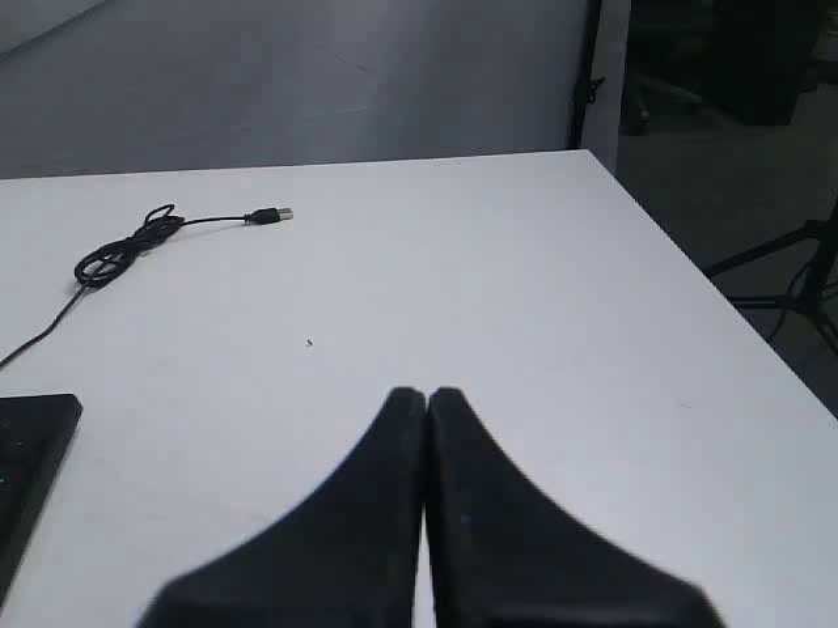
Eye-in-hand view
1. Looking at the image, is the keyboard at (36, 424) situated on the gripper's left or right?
left
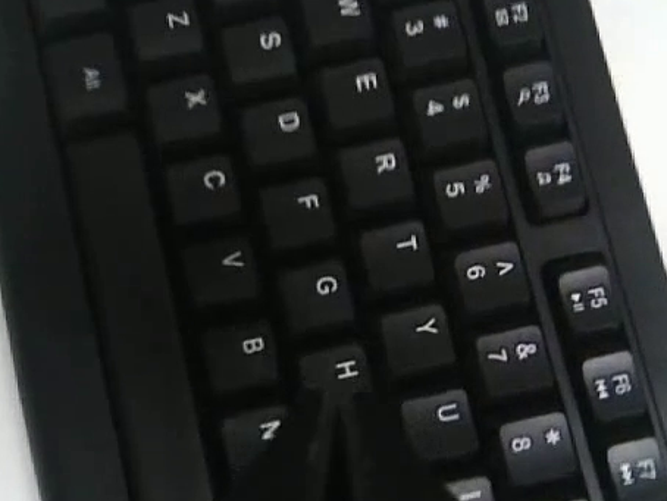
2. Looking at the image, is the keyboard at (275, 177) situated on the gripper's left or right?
left
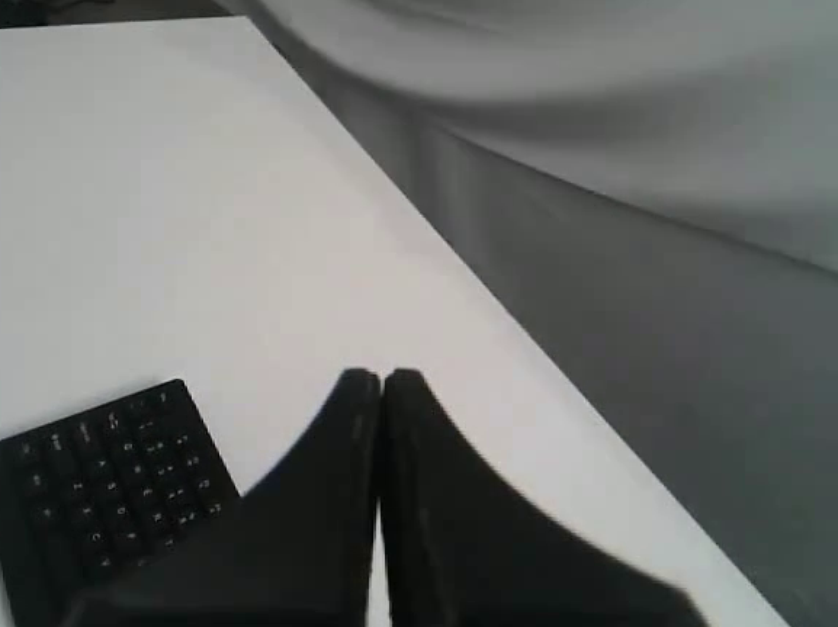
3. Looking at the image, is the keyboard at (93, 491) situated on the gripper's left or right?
left
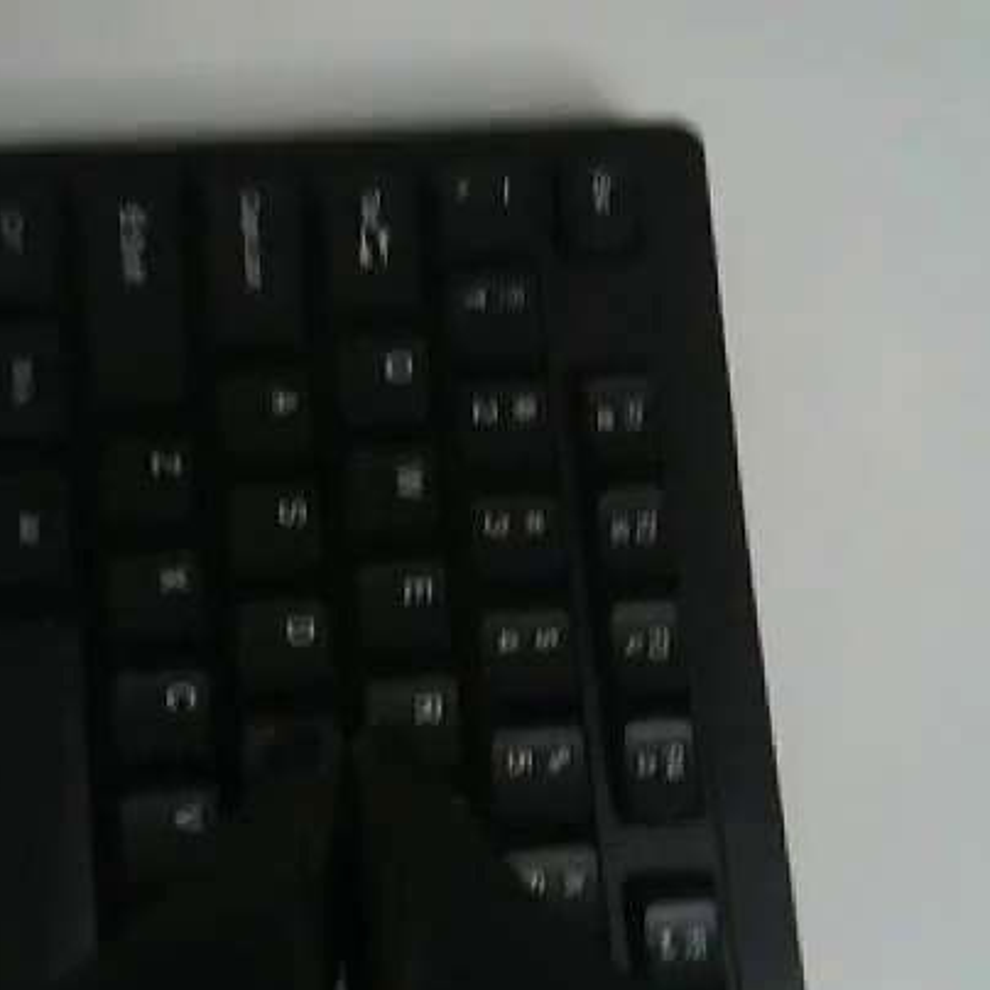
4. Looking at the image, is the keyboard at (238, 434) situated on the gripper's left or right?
left
